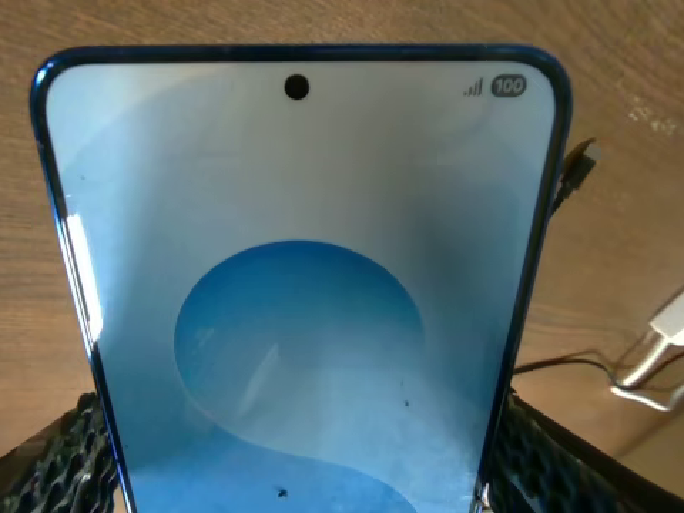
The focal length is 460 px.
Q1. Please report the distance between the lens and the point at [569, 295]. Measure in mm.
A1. The point at [569, 295] sits about 371 mm away.

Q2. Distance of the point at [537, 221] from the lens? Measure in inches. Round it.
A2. Looks like 3 in.

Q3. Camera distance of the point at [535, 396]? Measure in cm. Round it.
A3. Approximately 48 cm.

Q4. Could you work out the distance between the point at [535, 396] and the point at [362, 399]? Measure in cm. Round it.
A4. Roughly 46 cm.

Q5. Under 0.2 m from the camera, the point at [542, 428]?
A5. yes

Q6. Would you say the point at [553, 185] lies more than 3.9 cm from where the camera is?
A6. yes

